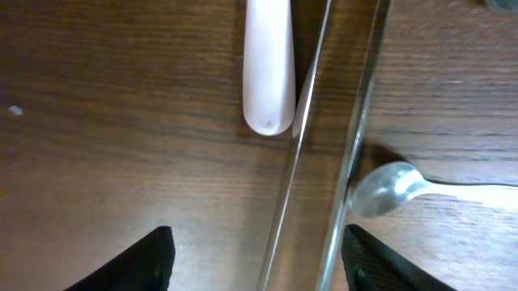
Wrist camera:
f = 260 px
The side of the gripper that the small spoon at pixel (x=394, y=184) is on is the right.
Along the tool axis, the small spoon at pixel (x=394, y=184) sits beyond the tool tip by 20mm.
